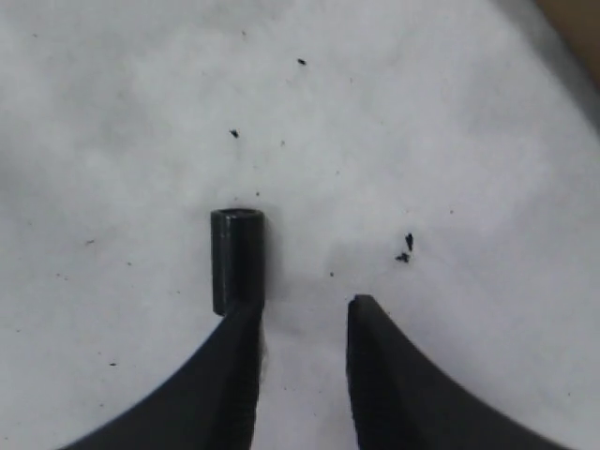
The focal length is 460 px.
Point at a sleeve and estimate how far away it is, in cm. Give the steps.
Location: (236, 258)
Endpoints: (212, 262), (264, 262)
Span in pixels = 264 − 212 = 52 px
Physical span ≈ 1.8 cm
Distance from the camera = focal length × physical span / span in pixels = 460 × 1.8 / 52 = 15.9 cm
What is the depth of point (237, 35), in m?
0.15
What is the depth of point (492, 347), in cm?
15.9
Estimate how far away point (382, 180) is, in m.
0.15
